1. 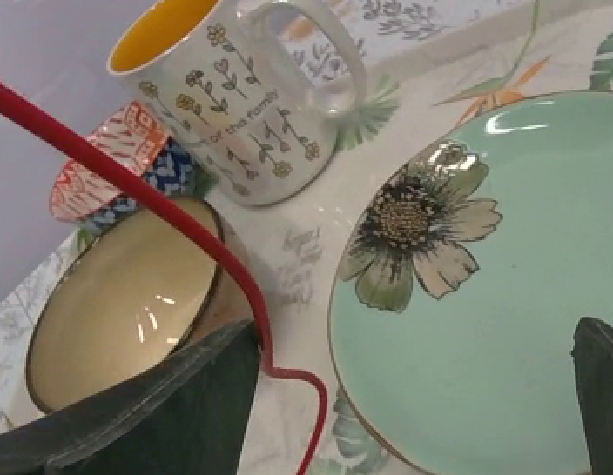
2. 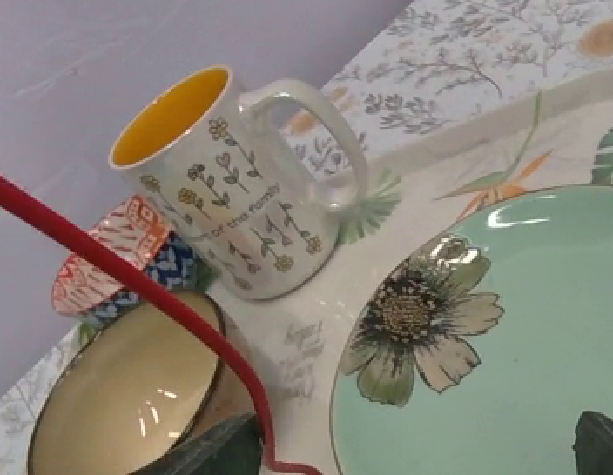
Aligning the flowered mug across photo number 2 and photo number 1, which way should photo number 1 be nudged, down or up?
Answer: Down.
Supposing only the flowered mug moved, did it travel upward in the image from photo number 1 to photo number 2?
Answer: No.
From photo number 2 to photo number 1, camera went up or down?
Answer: Down.
